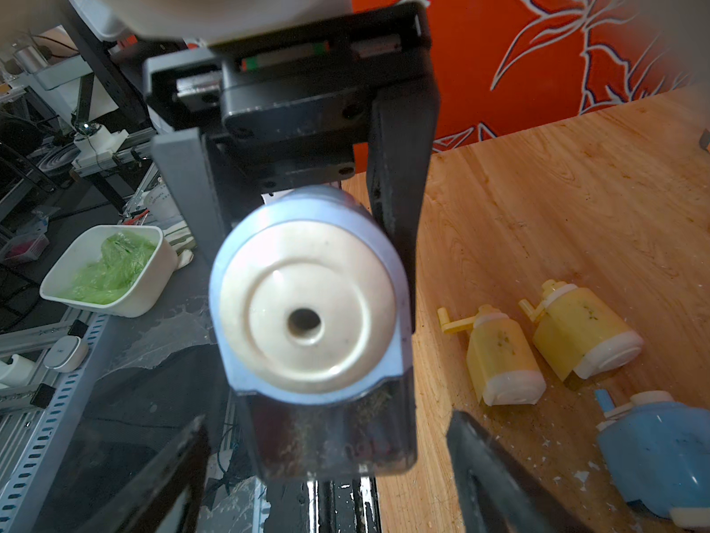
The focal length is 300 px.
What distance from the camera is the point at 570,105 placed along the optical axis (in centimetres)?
65.4

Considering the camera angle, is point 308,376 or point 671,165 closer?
point 308,376

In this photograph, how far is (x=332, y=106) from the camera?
93mm

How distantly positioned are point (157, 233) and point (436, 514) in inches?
22.58

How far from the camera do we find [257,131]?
0.318 ft

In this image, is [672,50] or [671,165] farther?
[672,50]

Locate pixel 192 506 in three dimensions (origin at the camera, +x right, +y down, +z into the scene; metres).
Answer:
(-0.046, 0.063, 0.082)

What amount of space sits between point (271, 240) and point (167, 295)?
561 millimetres

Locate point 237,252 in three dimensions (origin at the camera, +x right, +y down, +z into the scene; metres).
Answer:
(-0.029, -0.003, 0.072)

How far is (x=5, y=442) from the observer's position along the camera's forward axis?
41.0cm

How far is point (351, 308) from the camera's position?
0.072 meters

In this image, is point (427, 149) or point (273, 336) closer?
point (273, 336)

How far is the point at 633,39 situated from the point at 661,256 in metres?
0.431

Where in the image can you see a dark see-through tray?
[331, 429]

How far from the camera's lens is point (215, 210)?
9.7 cm

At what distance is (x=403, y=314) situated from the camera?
0.265 feet

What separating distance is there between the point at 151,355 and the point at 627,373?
0.617 metres

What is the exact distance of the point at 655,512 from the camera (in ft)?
0.804
